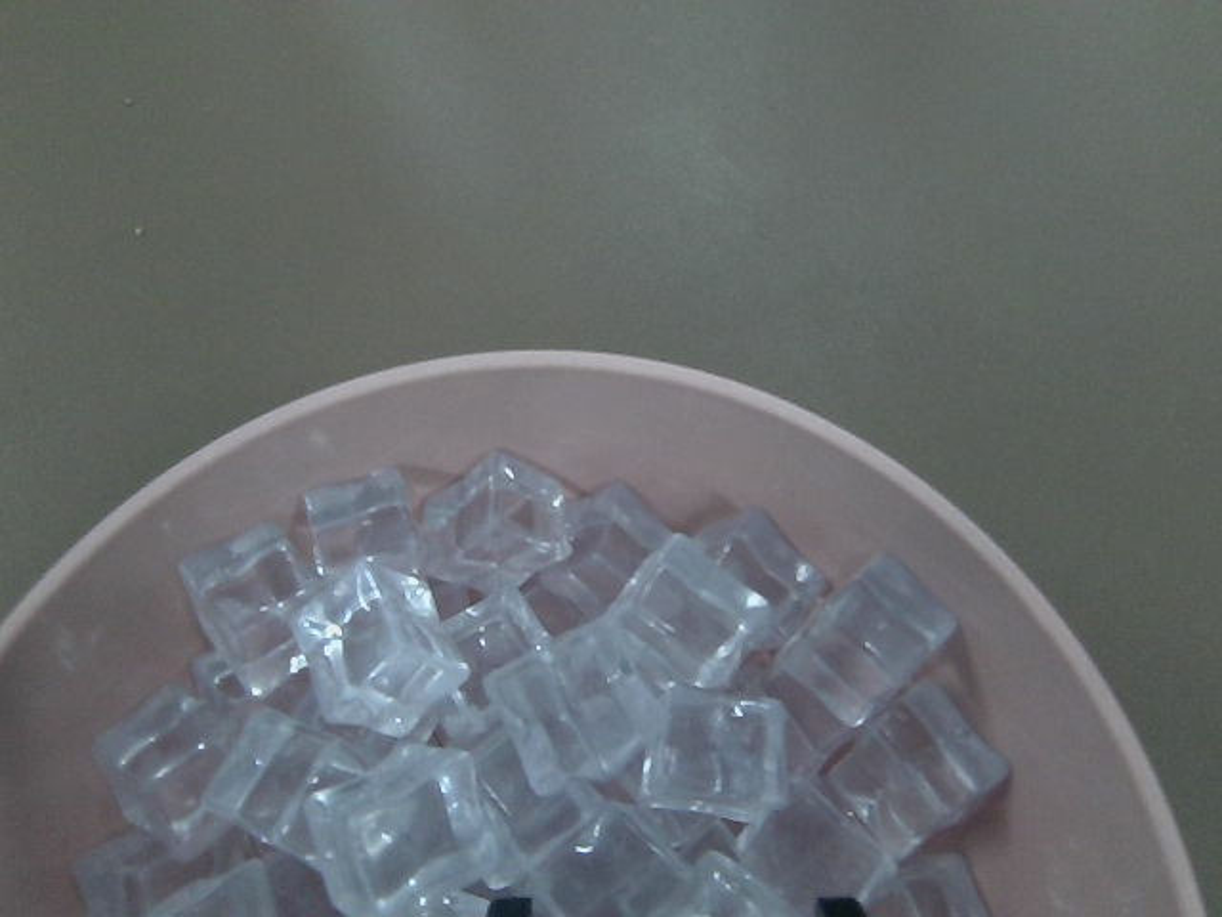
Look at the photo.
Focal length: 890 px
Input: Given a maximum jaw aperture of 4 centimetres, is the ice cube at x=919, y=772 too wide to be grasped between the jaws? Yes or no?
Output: no
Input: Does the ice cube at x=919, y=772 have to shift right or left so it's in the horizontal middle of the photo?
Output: left
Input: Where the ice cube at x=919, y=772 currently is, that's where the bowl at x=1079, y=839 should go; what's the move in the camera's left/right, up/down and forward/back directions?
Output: 2.6 centimetres left, 0.9 centimetres up, 1.0 centimetres forward
